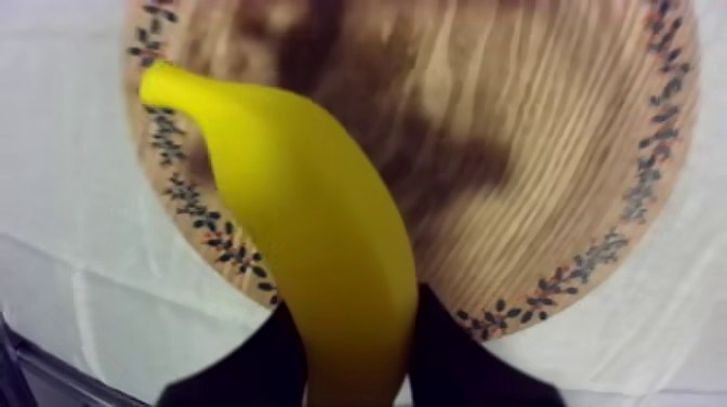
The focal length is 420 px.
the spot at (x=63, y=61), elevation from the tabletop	0.000 metres.
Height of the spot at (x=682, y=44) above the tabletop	0.015 metres.
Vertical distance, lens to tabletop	0.205 metres.
